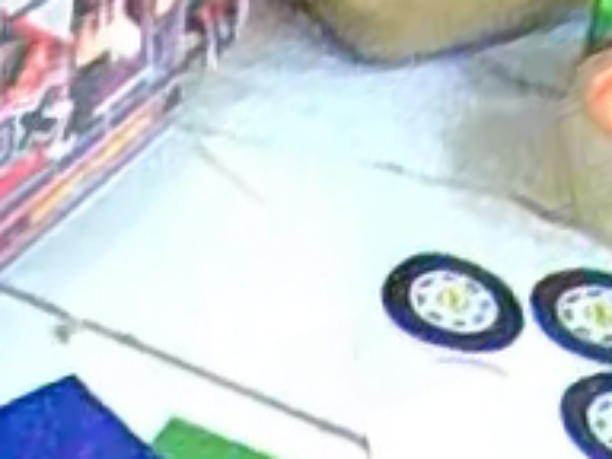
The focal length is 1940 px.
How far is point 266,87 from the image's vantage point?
85.2 centimetres

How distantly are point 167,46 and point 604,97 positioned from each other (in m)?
0.203

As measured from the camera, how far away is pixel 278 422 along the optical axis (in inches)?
28.24

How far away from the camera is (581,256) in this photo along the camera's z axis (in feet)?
2.632

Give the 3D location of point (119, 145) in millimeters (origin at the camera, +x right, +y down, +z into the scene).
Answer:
(-71, -32, 736)

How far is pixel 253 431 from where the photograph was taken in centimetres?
71.4

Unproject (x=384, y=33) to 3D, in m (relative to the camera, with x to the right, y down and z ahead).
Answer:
(0.034, -0.087, 0.864)

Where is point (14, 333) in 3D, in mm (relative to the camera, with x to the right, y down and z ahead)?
(-112, 40, 740)

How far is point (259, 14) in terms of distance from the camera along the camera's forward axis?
855 mm

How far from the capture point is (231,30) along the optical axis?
33.10 inches

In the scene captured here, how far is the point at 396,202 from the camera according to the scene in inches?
31.86

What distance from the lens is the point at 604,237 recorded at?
2.657ft

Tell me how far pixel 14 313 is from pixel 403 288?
0.506 ft

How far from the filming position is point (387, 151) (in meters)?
0.831
